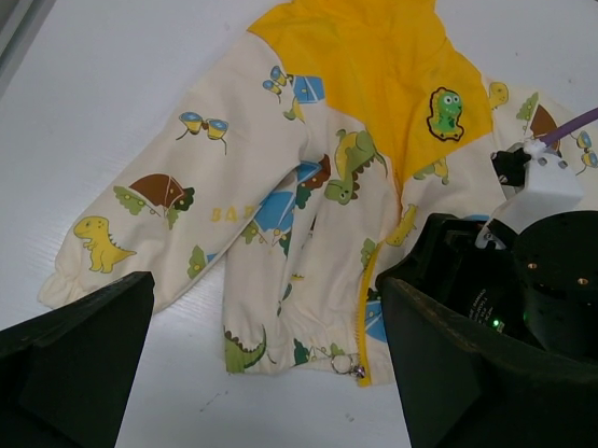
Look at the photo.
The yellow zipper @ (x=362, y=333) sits 0.390 metres from the camera.
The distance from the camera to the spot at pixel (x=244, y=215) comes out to 0.355 metres.
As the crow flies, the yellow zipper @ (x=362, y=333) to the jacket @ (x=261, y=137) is 0.199 metres.
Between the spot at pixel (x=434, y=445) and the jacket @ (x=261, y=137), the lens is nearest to the spot at pixel (x=434, y=445).
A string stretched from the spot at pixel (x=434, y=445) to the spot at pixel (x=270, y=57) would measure 0.380 metres.
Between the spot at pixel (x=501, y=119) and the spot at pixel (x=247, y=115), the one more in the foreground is the spot at pixel (x=247, y=115).
